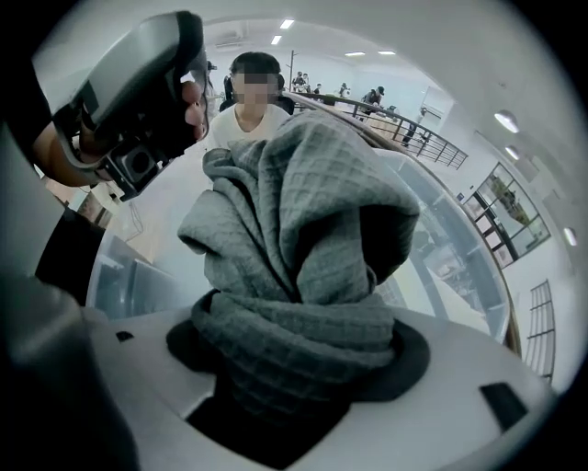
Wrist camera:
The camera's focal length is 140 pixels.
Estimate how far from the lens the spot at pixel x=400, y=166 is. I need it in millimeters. ~291 mm
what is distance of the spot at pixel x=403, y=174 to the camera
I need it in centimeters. ~29.1 cm
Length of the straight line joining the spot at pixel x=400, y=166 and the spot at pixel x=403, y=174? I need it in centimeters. ~2.2 cm
